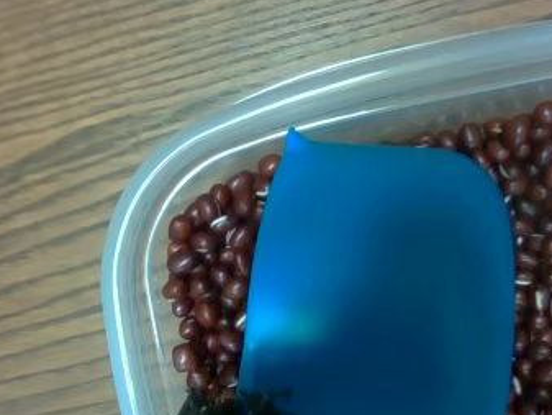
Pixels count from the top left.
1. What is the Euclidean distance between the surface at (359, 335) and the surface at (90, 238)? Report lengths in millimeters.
128
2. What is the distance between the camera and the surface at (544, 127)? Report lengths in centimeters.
14.4
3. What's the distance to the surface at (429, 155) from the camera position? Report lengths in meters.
0.127
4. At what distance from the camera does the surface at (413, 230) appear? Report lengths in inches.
4.4
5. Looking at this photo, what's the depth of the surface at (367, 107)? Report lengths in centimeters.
18.3
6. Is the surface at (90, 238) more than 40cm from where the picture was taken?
No
